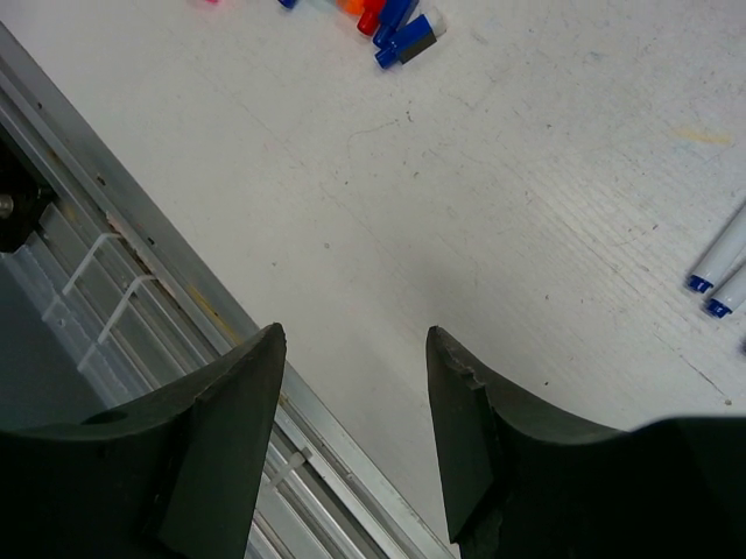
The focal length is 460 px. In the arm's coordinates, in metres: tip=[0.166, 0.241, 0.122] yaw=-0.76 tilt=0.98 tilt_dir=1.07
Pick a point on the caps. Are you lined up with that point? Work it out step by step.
Caps: at (394, 26)
Where the gripper would land if it went straight down: (430, 325)
Offset right in the picture ≈ -0.016 m
Offset up in the picture ≈ 0.162 m
Picture right, in the arm's axes = (cos(yaw), sin(yaw)) = (cos(-0.76), sin(-0.76)) = (0.725, -0.689)
Picture up, in the arm's axes = (-sin(yaw), cos(yaw)) = (0.689, 0.725)
Move = offset right · picture right + offset up · picture up = -0.016 · (0.725, -0.689) + 0.162 · (0.689, 0.725) = (0.100, 0.128) m
Goal = tip + move = (0.166, 0.241) + (0.100, 0.128) = (0.266, 0.369) m
Distance to move = √(0.100² + 0.128²) = 0.162 m
Lined up (within 0.02 m)? 0.162 ≥ 0.02, so no
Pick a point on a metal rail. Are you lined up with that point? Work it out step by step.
Metal rail: at (141, 267)
Where the gripper would land if it went straight down: (430, 325)
Offset right in the picture ≈ -0.216 m
Offset up in the picture ≈ 0.037 m
Picture right, in the arm's axes = (cos(yaw), sin(yaw)) = (cos(-0.76), sin(-0.76)) = (0.725, -0.689)
Picture up, in the arm's axes = (-sin(yaw), cos(yaw)) = (0.689, 0.725)
Move = offset right · picture right + offset up · picture up = -0.216 · (0.725, -0.689) + 0.037 · (0.689, 0.725) = (-0.131, 0.176) m
Goal = tip + move = (0.166, 0.241) + (-0.131, 0.176) = (0.035, 0.417) m
Distance to move = √((-0.131)² + 0.176²) = 0.219 m
Lined up (within 0.02 m)? 0.219 ≥ 0.02, so no
